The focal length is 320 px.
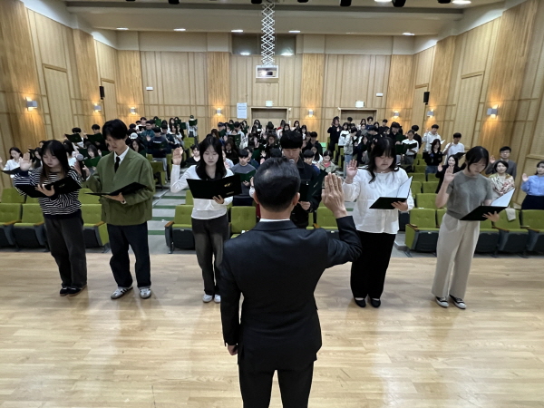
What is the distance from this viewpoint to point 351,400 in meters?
2.17

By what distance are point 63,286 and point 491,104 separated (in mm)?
11148

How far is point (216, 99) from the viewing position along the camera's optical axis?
15.8 metres

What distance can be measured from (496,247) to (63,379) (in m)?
5.50

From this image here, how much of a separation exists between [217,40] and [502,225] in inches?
567

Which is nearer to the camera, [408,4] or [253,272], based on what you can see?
[253,272]

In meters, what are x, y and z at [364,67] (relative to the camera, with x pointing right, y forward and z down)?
(4.58, 15.67, -6.72)

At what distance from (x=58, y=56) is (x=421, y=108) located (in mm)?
14472

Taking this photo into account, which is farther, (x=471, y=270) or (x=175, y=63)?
(x=175, y=63)

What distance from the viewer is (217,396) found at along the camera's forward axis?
2174 mm

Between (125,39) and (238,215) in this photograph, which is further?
(125,39)

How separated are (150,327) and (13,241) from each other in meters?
3.15

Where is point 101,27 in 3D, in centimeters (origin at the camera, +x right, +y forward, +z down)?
(-677, 1260, -698)

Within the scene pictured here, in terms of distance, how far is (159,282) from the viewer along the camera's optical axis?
370 centimetres

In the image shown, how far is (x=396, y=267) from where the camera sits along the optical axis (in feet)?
13.8

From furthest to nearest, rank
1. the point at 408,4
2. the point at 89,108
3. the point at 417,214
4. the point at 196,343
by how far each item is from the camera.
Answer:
the point at 89,108
the point at 408,4
the point at 417,214
the point at 196,343

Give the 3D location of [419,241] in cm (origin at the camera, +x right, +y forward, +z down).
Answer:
(219, 473, 56)

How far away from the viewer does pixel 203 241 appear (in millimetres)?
3096

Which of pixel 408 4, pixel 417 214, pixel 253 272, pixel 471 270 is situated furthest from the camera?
pixel 408 4

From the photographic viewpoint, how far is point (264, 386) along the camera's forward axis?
4.57ft

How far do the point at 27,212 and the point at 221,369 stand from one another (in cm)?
421

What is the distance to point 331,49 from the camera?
1534cm

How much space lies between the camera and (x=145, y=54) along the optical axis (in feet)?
50.7
